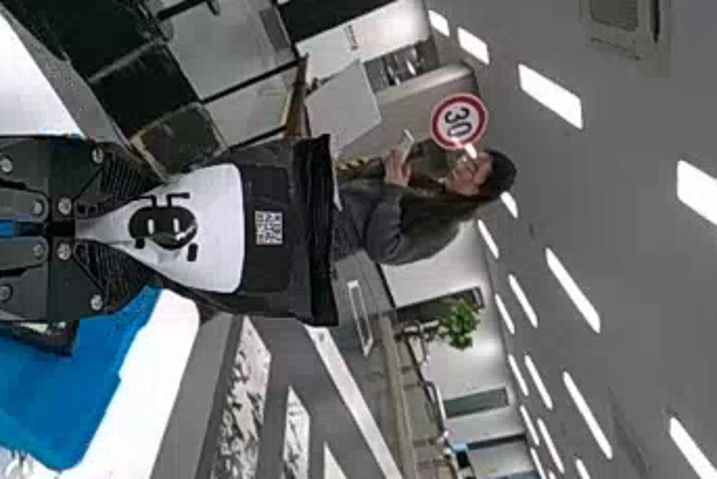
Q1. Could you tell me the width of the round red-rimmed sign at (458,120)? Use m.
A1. I'd estimate 0.425 m.

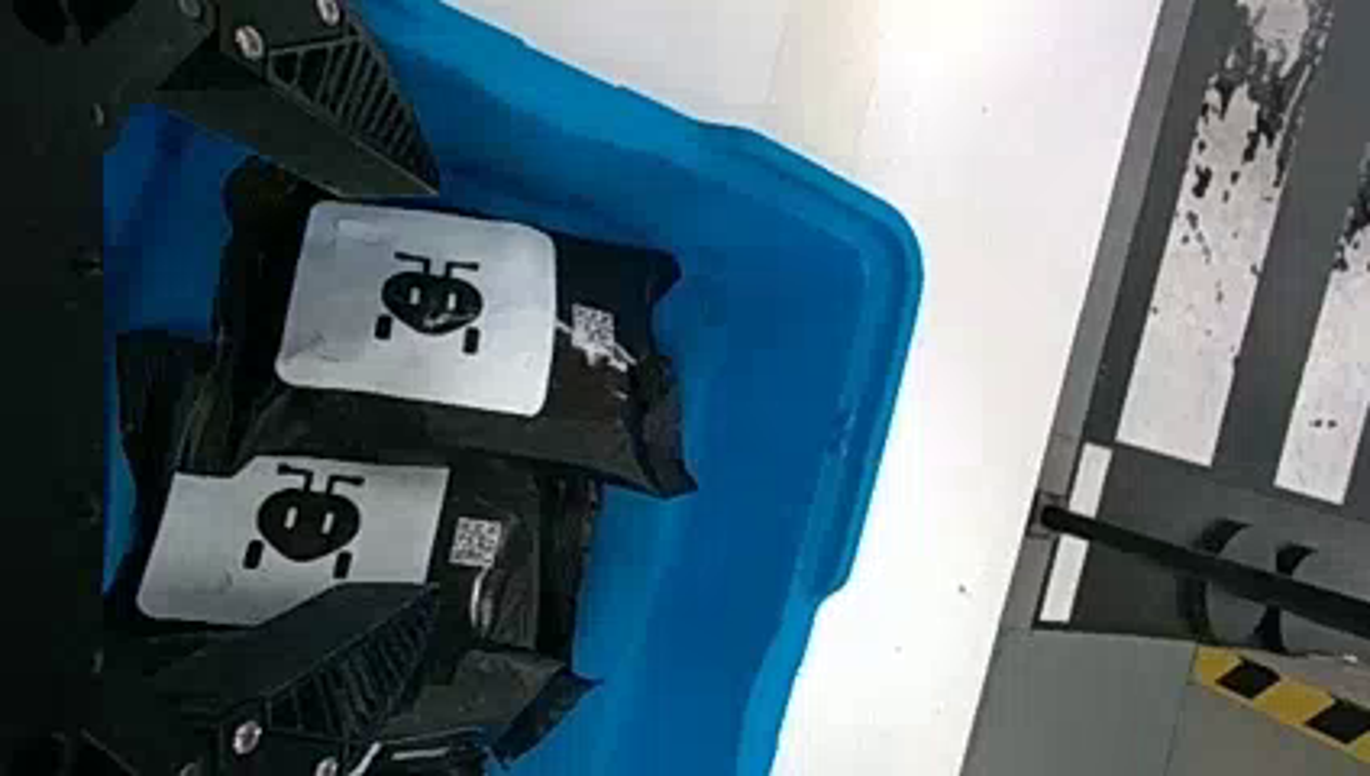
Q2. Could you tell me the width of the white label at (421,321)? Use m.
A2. I'd estimate 0.065 m.

